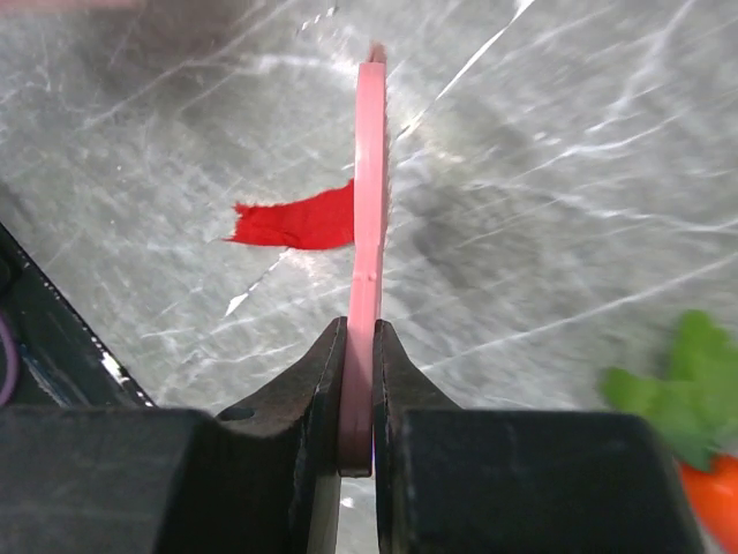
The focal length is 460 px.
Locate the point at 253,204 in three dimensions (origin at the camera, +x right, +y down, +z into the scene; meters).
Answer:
(-0.096, -0.053, 0.349)

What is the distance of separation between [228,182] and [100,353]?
0.19 m

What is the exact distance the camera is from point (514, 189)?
12.31 inches

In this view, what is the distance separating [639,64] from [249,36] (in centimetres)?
27.4

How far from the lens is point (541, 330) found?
0.32 m

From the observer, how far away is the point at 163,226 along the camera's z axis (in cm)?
36.4

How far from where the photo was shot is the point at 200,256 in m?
0.36

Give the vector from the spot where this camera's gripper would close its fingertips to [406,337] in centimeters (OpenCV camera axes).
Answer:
(2.7, 2.8, 18.5)

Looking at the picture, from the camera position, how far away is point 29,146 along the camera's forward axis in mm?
383

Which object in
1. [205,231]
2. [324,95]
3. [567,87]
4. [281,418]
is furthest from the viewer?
[205,231]

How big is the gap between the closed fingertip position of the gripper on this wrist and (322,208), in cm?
20.3

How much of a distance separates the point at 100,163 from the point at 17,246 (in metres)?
0.11

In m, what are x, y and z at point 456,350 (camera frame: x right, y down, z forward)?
(0.057, 0.055, 0.328)

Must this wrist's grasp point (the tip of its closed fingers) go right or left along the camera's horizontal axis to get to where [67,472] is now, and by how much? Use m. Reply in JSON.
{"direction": "left", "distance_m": 0.016}

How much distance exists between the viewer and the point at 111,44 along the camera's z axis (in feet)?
1.19

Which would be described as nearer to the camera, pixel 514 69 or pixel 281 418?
pixel 281 418

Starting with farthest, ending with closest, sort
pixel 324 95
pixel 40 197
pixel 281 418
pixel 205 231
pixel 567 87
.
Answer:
pixel 40 197 > pixel 205 231 > pixel 324 95 > pixel 567 87 > pixel 281 418

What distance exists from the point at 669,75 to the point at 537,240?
133 mm

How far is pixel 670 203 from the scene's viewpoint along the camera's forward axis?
295 mm

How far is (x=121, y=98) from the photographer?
1.192ft

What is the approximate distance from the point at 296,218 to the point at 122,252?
155 mm

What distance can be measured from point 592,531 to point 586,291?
1.018ft

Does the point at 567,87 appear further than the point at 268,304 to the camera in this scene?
No

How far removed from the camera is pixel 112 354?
15.07 inches

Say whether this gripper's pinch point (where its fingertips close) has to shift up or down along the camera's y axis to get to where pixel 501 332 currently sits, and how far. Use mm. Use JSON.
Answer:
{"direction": "down", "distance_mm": 23}

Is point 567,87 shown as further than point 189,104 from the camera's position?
No

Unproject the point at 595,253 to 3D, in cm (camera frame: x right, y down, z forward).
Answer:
(14.8, -1.4, 30.6)
